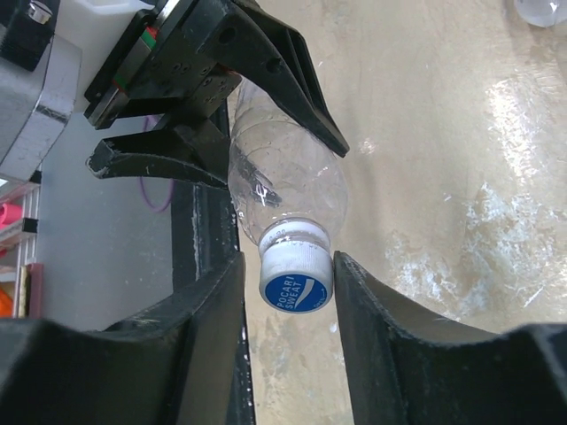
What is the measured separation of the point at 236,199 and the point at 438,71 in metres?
0.264

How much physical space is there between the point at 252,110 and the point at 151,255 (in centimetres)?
36.2

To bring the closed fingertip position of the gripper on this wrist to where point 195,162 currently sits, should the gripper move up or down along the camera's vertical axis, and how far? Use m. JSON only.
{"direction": "up", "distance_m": 0.050}

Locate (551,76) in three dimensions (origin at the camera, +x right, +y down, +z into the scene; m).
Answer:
(0.213, -0.115, 0.281)

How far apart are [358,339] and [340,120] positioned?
1.045 feet

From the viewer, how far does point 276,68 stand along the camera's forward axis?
0.165 m

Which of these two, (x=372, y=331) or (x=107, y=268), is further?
(x=107, y=268)

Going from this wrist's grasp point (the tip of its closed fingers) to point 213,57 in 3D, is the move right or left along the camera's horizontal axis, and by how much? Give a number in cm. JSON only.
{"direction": "left", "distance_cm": 3.0}

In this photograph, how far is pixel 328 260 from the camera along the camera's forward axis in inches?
5.45

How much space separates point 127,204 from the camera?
0.548 meters

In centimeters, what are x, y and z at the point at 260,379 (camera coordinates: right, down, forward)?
(-3.3, 17.5, 37.6)

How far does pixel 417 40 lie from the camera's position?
13.65 inches

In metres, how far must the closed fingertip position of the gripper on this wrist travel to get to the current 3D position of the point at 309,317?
0.225

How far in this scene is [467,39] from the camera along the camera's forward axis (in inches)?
12.64

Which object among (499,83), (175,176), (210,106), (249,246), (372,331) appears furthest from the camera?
(249,246)

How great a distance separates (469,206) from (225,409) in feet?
0.865

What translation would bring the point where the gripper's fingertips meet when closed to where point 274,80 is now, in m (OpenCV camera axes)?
(-0.006, -0.084, 0.018)

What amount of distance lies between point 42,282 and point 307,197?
695mm

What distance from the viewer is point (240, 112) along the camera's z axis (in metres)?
0.213

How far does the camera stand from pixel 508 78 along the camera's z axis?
297mm

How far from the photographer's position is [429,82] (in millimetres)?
333

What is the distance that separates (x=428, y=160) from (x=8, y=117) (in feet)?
1.004

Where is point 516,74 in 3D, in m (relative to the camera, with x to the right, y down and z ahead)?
(0.193, -0.122, 0.294)

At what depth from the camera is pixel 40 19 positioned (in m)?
0.099

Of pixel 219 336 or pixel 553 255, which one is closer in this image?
pixel 219 336

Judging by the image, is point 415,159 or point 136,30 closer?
point 136,30

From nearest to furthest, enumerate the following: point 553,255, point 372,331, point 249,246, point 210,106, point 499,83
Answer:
point 372,331 < point 210,106 < point 553,255 < point 499,83 < point 249,246
